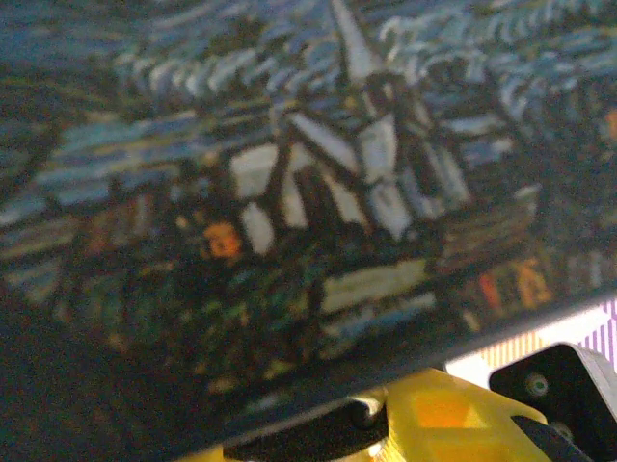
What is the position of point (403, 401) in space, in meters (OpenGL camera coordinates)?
(0.018, -0.031, -0.068)

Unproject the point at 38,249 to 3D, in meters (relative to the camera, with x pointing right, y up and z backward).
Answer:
(-0.032, -0.002, -0.045)

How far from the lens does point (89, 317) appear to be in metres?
0.05

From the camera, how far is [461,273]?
0.06 meters

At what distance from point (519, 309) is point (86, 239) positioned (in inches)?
2.43

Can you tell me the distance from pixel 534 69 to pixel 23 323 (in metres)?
0.08

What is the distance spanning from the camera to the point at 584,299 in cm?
5.9

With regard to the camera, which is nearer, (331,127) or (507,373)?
(331,127)

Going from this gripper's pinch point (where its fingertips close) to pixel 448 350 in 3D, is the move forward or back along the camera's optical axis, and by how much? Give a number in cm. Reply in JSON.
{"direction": "back", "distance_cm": 3.6}

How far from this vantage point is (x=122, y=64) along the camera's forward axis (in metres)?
0.04

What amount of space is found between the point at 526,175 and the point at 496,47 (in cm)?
1.9

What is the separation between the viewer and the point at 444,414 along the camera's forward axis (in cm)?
6.3

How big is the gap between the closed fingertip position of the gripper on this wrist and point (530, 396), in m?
0.11

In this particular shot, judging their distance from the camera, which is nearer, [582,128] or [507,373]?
[582,128]

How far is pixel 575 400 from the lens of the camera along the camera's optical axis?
140 millimetres

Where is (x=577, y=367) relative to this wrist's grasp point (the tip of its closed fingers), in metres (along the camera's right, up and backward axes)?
(0.103, -0.016, -0.049)

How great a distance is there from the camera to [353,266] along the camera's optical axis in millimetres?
52

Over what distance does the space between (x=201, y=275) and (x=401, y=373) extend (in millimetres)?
33

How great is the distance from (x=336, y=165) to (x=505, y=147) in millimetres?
25

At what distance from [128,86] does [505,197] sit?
0.05 meters

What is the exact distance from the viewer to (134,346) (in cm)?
4.9

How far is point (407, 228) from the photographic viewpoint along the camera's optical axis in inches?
2.08

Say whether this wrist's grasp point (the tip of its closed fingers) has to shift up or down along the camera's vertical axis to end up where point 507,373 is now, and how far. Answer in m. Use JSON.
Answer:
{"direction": "down", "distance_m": 0.025}

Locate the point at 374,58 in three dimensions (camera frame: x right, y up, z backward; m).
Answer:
(0.009, 0.023, -0.049)

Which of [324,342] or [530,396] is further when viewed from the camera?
[530,396]
